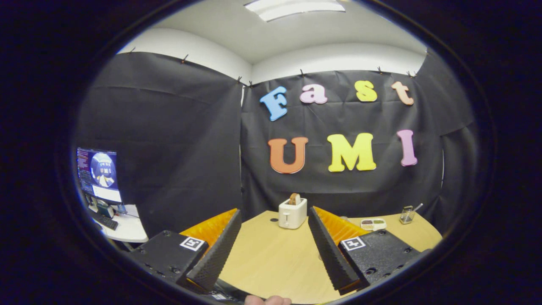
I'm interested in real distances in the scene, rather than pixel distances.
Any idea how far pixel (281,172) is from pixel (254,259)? I get 0.784 m.
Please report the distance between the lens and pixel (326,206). The camera is 0.938 m from pixel (326,206).
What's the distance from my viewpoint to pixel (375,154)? Maybe 0.837 m.
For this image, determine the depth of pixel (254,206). Around 1.172 m.
